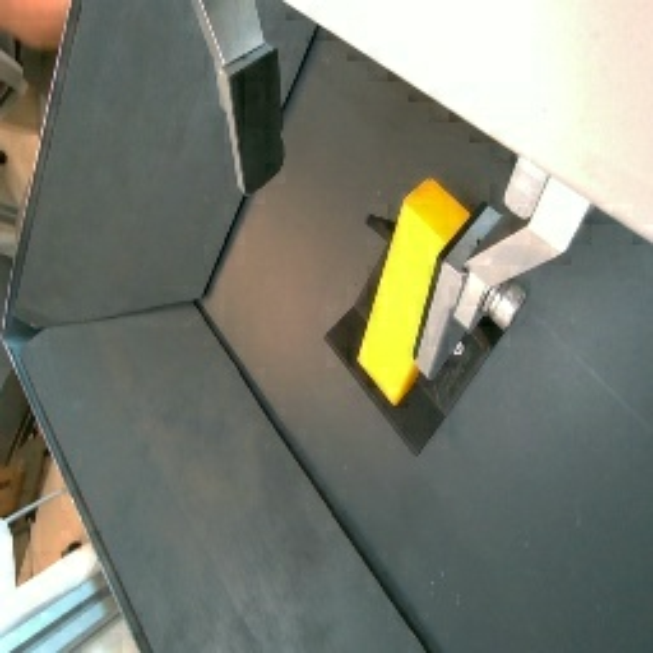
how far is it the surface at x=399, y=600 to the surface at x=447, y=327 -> 36.4 centimeters.
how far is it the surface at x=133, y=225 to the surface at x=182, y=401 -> 16.8 centimeters.
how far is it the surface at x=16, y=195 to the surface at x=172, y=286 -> 233.8 centimeters.
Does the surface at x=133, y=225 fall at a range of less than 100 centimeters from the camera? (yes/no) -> Yes.
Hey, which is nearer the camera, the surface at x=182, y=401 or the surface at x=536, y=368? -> The surface at x=536, y=368.
